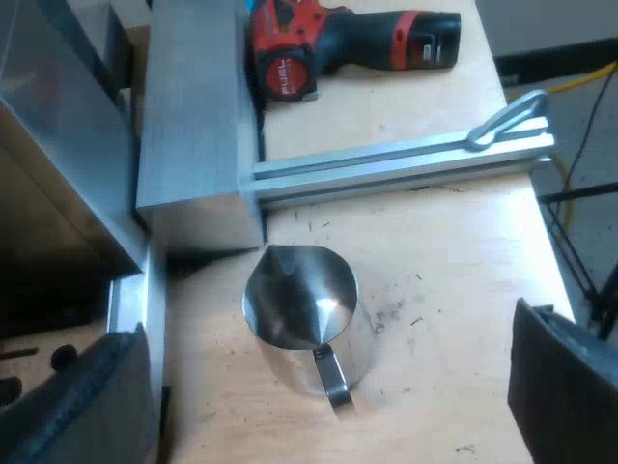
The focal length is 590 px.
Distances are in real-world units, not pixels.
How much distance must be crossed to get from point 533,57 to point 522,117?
1060 millimetres

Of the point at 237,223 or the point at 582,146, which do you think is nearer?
the point at 237,223

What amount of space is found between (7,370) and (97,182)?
14.3 centimetres

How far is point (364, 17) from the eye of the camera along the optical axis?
21.52 inches

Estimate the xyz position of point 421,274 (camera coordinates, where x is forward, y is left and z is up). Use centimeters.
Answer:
(45.4, -8.0, -2.4)

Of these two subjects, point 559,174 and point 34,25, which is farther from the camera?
point 559,174

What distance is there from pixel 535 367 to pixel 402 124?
0.446 meters

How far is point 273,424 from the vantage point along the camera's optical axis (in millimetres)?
412

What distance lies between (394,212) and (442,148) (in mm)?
64

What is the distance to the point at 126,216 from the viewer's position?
417 mm

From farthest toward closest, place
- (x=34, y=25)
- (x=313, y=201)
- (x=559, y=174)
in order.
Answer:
(x=559, y=174), (x=313, y=201), (x=34, y=25)

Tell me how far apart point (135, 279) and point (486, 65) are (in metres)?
0.362

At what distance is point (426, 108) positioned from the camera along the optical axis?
529 millimetres

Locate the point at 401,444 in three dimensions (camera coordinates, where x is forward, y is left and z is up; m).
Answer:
(0.392, -0.055, -0.133)

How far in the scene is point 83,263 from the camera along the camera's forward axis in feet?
1.367

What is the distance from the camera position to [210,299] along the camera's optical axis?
0.472m

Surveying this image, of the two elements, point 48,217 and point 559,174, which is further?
point 559,174

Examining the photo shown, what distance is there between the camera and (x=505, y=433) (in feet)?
1.264

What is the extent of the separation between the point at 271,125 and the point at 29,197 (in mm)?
247

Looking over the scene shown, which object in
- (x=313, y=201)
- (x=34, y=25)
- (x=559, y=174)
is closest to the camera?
(x=34, y=25)

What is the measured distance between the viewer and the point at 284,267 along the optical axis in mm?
398

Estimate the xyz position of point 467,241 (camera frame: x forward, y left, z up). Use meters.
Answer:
(0.463, -0.118, 0.001)

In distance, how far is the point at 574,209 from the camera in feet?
4.382
